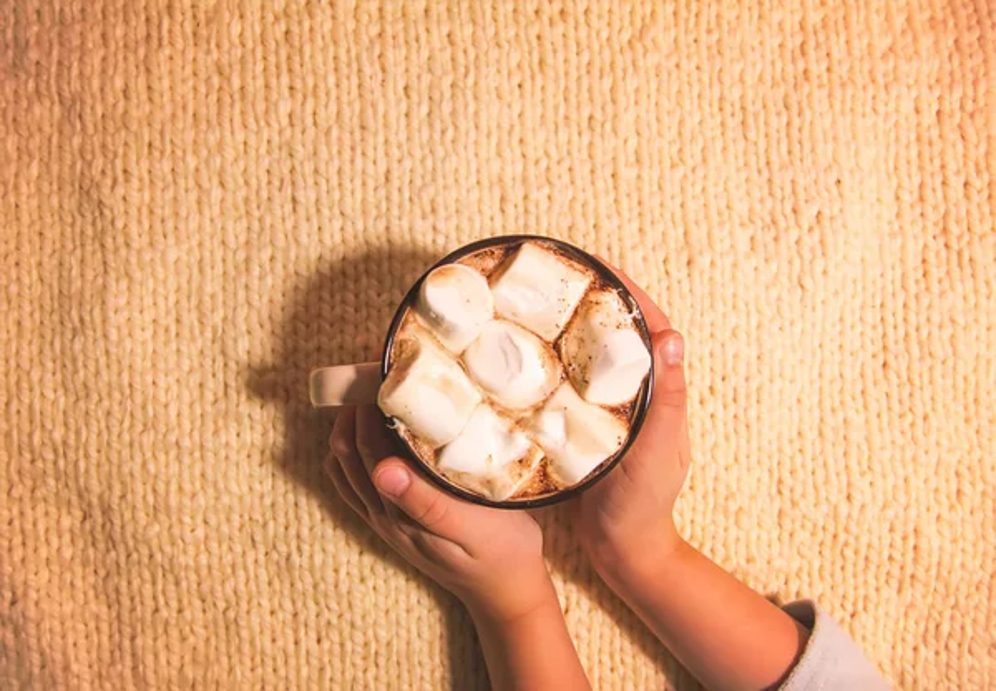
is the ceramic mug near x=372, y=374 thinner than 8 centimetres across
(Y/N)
N.
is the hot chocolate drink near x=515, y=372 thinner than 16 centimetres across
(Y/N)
Y.
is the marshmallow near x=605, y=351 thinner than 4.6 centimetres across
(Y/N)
Y.
